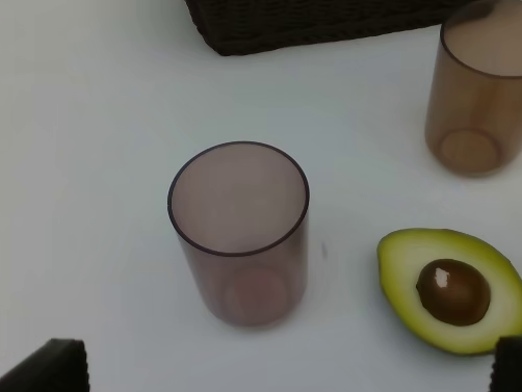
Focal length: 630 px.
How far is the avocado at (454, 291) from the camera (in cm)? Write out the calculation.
Actual span: about 7.2 cm
Opposite edges: (454, 231), (454, 353)
Span in the image = 353 - 231 = 122 px
Distance = focal length * actual span / span in the image = 630 * 7.2 / 122 = 37.2 cm
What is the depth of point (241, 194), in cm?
37.1
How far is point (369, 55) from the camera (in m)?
0.514
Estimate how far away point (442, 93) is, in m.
0.392
